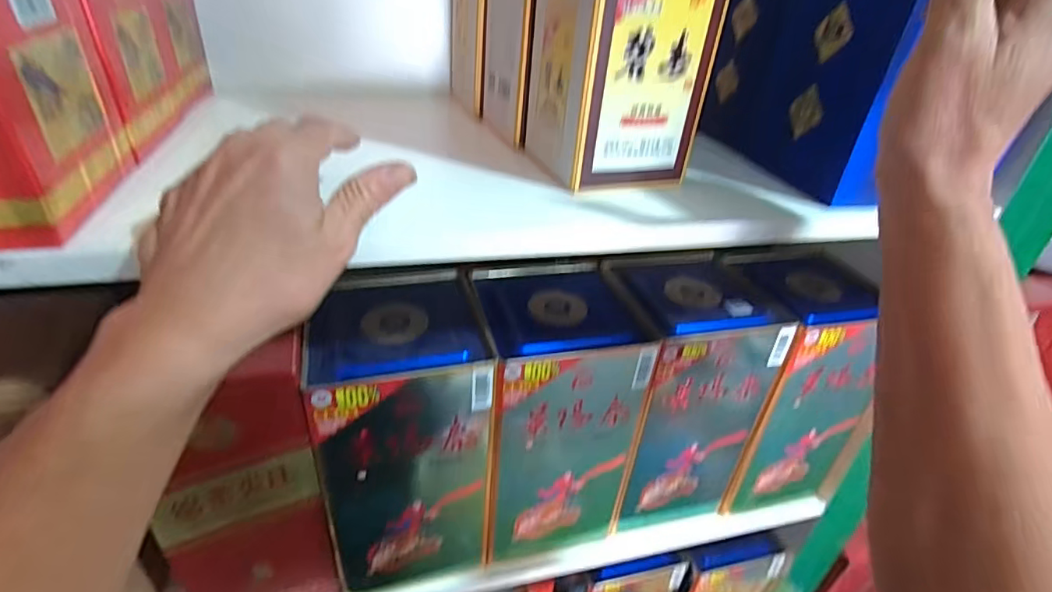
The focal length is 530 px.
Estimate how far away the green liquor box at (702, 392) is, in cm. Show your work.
Endpoints: (702, 258), (702, 513)
True size ≈ 28.1 cm
Size in the image = 513 − 258 = 255 px
Distance = focal length × true size ÷ size in the image = 530 × 28.1 ÷ 255 = 58.4 cm
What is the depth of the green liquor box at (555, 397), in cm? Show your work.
Endpoints: (564, 272), (580, 543)
True size ≈ 28.2 cm
Size in the image = √((580 − 564)² + (543 − 272)²) = 271 px
Distance = focal length × true size ÷ size in the image = 530 × 28.2 ÷ 271 = 55.2 cm
